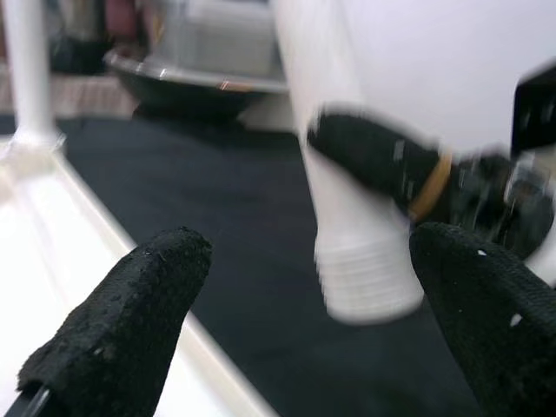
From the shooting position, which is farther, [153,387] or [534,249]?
[534,249]

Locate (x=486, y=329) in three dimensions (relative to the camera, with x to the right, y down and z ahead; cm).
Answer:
(4.1, 2.4, 6.9)

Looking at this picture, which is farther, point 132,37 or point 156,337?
point 132,37

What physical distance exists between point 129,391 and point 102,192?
406 mm

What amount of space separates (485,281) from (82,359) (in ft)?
0.243

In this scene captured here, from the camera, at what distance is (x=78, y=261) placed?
296 mm

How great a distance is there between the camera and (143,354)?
2.55 inches

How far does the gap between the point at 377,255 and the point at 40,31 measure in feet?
1.426

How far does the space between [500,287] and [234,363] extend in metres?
0.215

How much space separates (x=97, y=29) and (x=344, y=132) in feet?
3.007

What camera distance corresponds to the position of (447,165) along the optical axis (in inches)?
5.77

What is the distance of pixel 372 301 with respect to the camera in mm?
164

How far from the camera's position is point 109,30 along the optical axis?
0.857 meters

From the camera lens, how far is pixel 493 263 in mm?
73

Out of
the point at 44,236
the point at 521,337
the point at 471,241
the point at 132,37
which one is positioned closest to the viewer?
the point at 521,337

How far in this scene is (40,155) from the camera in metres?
0.409

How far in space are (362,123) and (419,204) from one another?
4.3 cm

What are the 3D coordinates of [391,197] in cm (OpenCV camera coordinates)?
(5.0, -0.5, 15.7)

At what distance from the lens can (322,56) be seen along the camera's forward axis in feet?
0.567

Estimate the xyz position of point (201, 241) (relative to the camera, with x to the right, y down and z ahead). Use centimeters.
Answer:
(-2.1, 0.9, 9.8)

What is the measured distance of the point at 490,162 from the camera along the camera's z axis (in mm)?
153

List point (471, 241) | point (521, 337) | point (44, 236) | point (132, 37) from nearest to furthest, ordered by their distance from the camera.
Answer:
point (521, 337) → point (471, 241) → point (44, 236) → point (132, 37)
